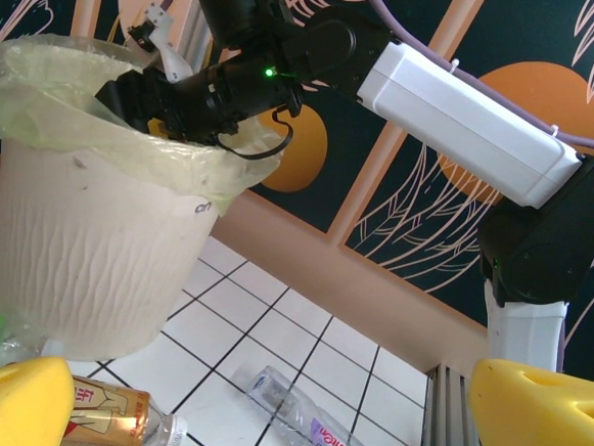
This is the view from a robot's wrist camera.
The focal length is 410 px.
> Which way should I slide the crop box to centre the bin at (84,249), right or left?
left
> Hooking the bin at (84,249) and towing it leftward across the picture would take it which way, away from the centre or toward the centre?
away from the centre
